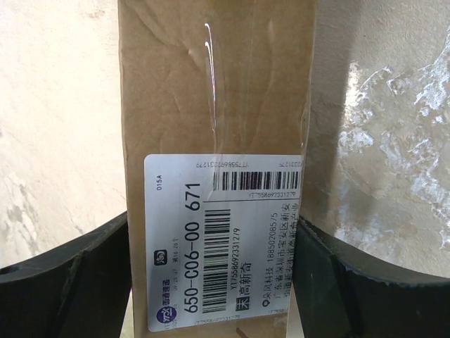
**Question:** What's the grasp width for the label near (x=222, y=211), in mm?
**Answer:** 64

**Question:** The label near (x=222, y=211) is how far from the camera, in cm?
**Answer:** 11.4

